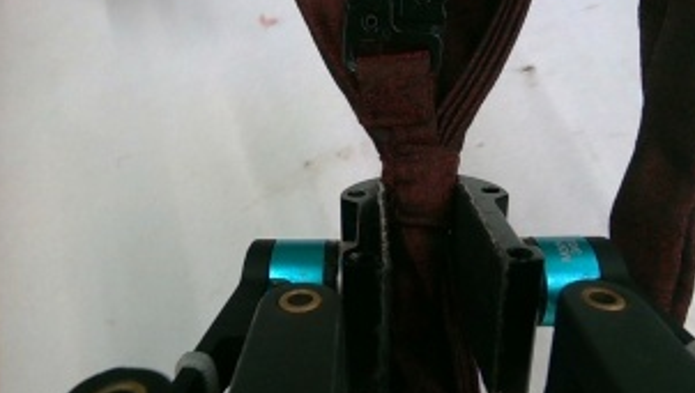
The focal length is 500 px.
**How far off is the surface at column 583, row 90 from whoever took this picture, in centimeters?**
24.0 centimeters

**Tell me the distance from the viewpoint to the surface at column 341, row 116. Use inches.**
9.4 inches

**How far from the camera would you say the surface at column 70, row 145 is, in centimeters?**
23.8 centimeters

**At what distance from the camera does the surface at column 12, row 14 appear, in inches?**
10.9 inches

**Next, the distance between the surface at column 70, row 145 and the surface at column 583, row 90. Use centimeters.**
24.6 centimeters

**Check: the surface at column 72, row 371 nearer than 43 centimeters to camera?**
Yes

